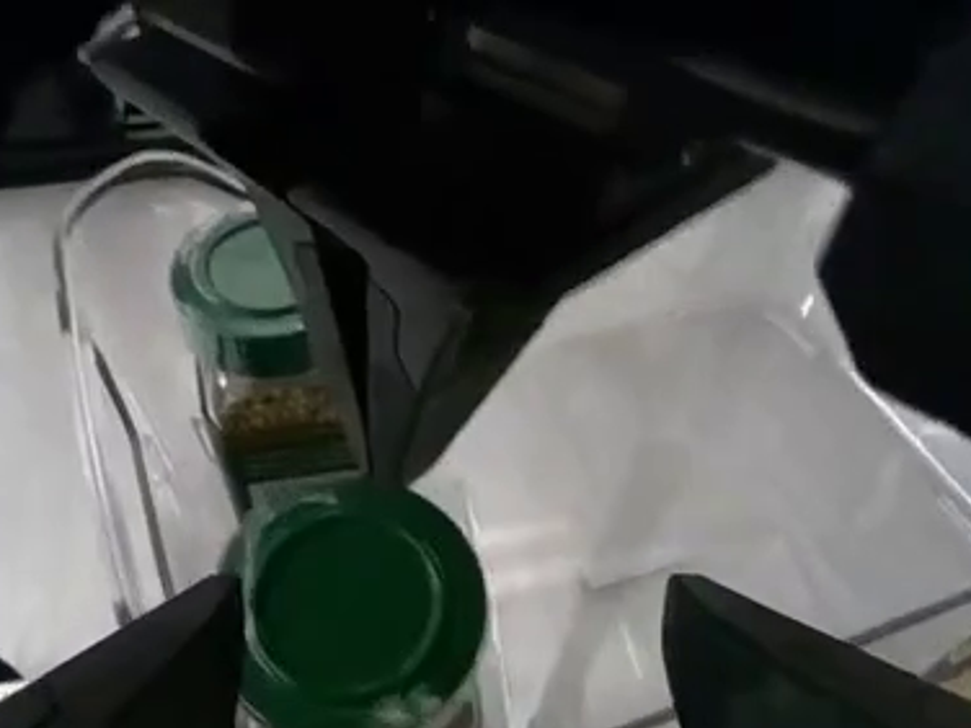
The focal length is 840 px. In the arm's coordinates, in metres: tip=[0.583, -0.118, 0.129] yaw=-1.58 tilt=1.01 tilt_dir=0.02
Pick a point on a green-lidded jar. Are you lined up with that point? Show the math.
Green-lidded jar: at (360, 620)
Going straight down, the gripper lands at: (461, 667)
Error right in the image ≈ -0.015 m
Error up in the image ≈ 0.006 m
Image right, in the arm's axes = (cos(yaw), sin(yaw)) = (cos(-1.58), sin(-1.58)) = (-0.009, -1.000)
Image up, in the arm's axes = (-sin(yaw), cos(yaw)) = (1.000, -0.009)
Move = error right × image right + error up × image up = -0.015 × (-0.009, -1.000) + 0.006 × (1.000, -0.009) = (0.006, 0.015) m
Target = tip + move = (0.583, -0.118) + (0.006, 0.015) = (0.589, -0.103) m
Length of the move = √(0.006² + 0.015²) = 0.016 m
Lined up (within 0.02 m)? 0.016 < 0.02, so yes
